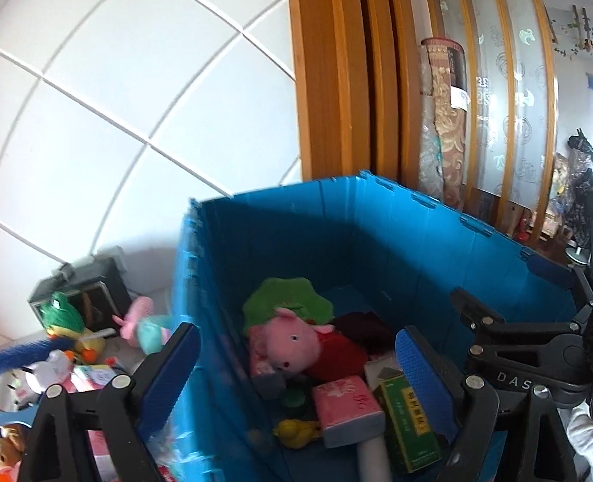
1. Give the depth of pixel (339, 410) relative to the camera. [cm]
approx. 28.8 cm
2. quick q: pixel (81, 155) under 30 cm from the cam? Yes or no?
no
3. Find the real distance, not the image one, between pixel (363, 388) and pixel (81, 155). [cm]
approx. 75.8 cm
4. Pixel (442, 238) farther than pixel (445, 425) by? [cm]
approx. 30.9 cm
